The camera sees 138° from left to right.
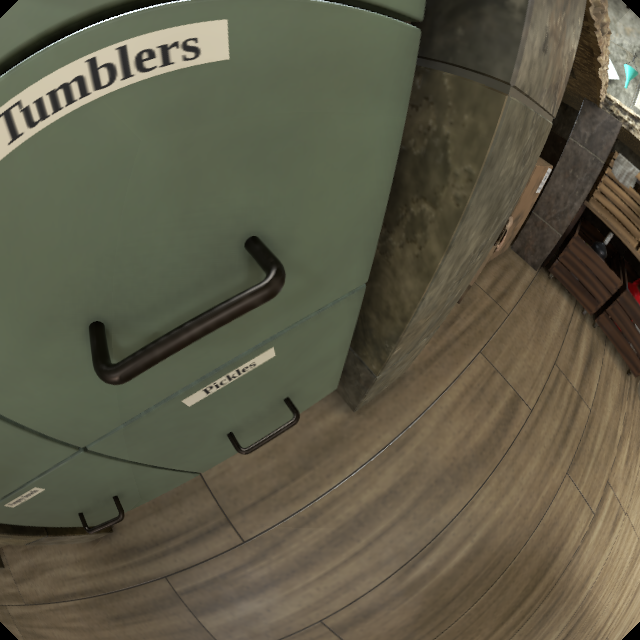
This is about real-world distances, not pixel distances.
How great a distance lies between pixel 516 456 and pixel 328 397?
0.555 meters

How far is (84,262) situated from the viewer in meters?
0.081

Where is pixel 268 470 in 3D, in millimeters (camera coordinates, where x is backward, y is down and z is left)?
(-508, 329, 113)

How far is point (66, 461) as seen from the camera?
0.144 m

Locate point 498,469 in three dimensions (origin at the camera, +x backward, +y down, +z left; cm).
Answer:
(-49.9, 38.6, -46.1)

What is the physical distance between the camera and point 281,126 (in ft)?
0.322

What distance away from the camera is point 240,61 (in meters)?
0.064

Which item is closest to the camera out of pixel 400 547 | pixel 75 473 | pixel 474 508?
pixel 75 473

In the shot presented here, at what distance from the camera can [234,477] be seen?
492mm

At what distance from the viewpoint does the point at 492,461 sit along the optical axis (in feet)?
1.681

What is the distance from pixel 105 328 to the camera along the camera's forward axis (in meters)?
0.110

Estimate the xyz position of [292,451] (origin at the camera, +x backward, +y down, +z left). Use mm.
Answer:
(-536, 291, 61)

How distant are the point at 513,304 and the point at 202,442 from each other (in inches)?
41.05

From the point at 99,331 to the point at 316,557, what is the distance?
585 mm

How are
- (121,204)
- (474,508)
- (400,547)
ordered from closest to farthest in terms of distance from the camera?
(121,204)
(400,547)
(474,508)

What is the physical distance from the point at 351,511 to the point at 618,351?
1.355 meters

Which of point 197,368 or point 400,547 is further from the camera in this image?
point 400,547

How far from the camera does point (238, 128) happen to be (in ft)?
0.288

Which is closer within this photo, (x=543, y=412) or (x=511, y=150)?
(x=511, y=150)

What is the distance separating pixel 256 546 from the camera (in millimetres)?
405

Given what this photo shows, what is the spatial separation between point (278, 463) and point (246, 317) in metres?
0.460

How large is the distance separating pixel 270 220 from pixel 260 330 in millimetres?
99

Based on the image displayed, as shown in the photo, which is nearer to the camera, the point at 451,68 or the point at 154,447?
the point at 451,68
